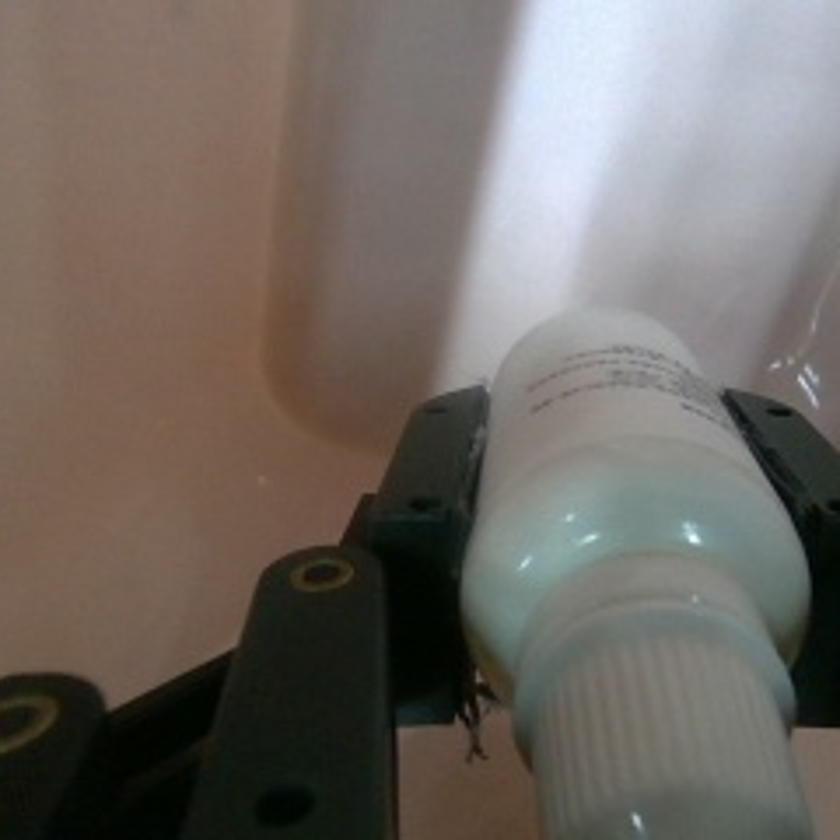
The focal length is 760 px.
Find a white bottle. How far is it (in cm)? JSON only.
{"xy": [635, 568], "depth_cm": 6.6}
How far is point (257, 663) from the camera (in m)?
0.06
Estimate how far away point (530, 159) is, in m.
0.14
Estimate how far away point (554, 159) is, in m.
0.14
